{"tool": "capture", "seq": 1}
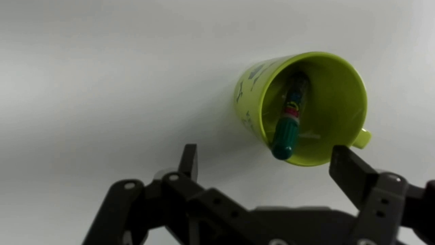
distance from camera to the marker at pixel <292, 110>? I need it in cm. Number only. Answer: 20.2
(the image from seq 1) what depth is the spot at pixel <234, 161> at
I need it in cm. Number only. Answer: 28.7
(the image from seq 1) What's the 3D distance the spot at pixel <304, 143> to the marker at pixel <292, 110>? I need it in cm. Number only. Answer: 4.5
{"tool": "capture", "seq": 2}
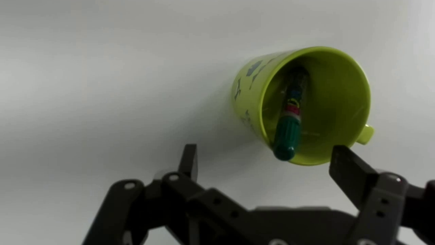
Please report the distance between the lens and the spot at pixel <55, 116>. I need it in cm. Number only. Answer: 24.2
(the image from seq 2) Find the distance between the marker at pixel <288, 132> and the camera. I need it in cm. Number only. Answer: 17.7
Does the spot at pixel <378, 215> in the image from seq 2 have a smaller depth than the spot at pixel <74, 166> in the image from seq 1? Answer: Yes.
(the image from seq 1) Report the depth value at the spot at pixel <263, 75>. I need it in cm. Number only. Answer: 19.3
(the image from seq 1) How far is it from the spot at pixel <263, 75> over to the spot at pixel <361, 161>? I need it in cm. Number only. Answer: 9.4
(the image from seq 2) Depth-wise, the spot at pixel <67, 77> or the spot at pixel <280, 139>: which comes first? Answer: spot at pixel <280, 139>
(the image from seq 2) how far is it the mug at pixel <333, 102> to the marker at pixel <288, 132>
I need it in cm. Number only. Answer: 7.3
